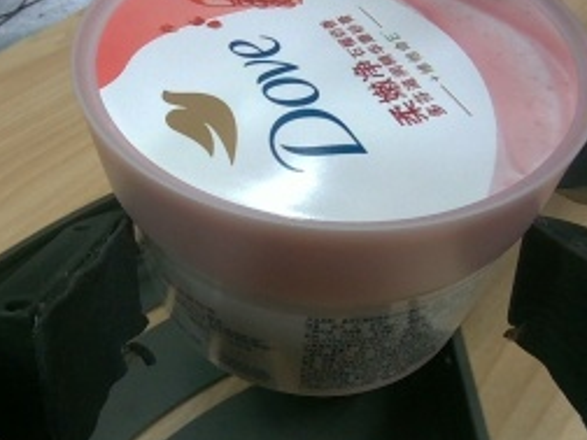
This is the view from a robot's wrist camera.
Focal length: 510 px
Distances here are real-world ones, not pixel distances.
Can you estimate how far point column 541, row 427 is from point column 278, row 229?
~138 millimeters

How much further from the lens than point column 494, row 180 is point column 150, row 364?
~113 millimeters

So how far away from us is point column 541, row 427 in this picture?
~157 millimeters

Compared with point column 331, row 168, is point column 271, row 355 farther from the camera?
yep

Point column 399, row 47: more than 50 millimeters from the lens or not?
yep

Please report the distance between the lens and point column 278, row 229.
~62 millimeters

For the log: distance between point column 150, row 364 and point column 271, row 355?
~106 millimeters

